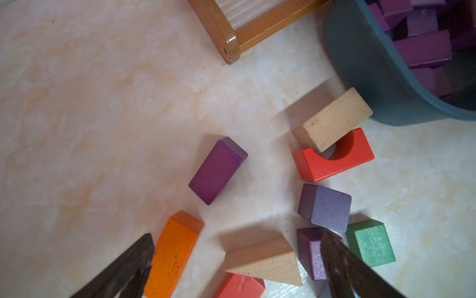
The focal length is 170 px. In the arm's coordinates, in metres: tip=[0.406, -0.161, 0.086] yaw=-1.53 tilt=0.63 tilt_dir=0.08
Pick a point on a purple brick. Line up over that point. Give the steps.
Purple brick: at (227, 155)
Where the gripper would land: (237, 211)
Gap right in the picture ≈ -0.009 m
Gap up in the picture ≈ 0.050 m
Picture right, in the arm's axes = (cos(yaw), sin(yaw)) = (cos(-1.53), sin(-1.53)) = (0.041, -0.999)
Picture up, in the arm's axes = (-sin(yaw), cos(yaw)) = (0.999, 0.041)
Move = gap right · picture right + gap up · picture up = -0.009 · (0.041, -0.999) + 0.050 · (0.999, 0.041) = (0.050, 0.011) m
New position = tip + move = (0.406, -0.161) + (0.050, 0.011) = (0.456, -0.150) m
Distance to move = √(0.050² + 0.011²) = 0.051 m
Lined up already (within 0.02 m)? 0.051 ≥ 0.02, so no
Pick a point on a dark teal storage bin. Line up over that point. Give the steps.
Dark teal storage bin: at (369, 62)
Where the gripper would land: (237, 211)
Gap right in the picture ≈ 0.103 m
Gap up in the picture ≈ 0.113 m
Picture right, in the arm's axes = (cos(yaw), sin(yaw)) = (cos(-1.53), sin(-1.53)) = (0.041, -0.999)
Picture up, in the arm's axes = (-sin(yaw), cos(yaw)) = (0.999, 0.041)
Move = gap right · picture right + gap up · picture up = 0.103 · (0.041, -0.999) + 0.113 · (0.999, 0.041) = (0.117, -0.098) m
New position = tip + move = (0.406, -0.161) + (0.117, -0.098) = (0.523, -0.259) m
Distance to move = √(0.117² + (-0.098)²) = 0.153 m
Lined up already (within 0.02 m)? 0.153 ≥ 0.02, so no
